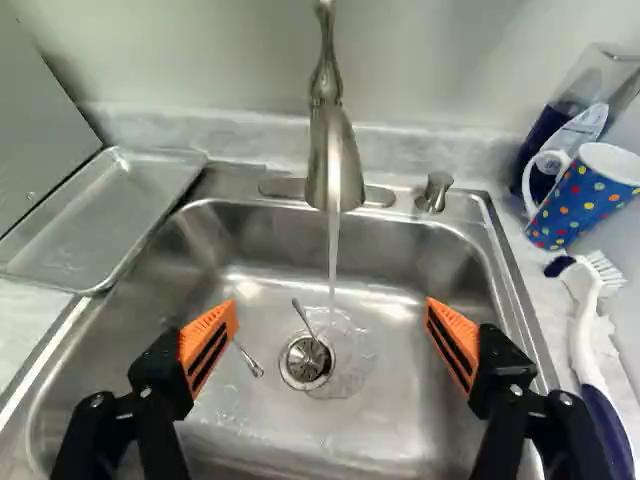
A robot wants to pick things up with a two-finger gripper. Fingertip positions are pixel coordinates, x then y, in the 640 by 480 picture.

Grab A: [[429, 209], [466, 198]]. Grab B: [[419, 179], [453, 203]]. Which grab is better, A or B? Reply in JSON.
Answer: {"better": "B", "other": "slips"}

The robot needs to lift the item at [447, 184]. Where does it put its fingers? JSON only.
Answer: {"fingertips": [[412, 188], [457, 193]]}

